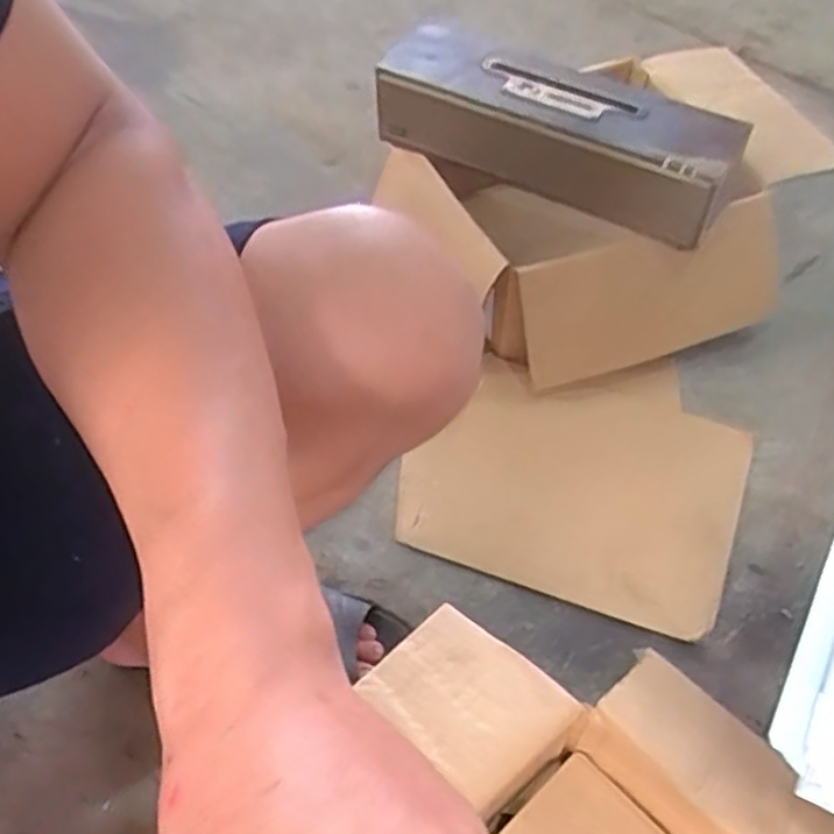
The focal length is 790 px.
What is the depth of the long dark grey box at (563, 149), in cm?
83.8
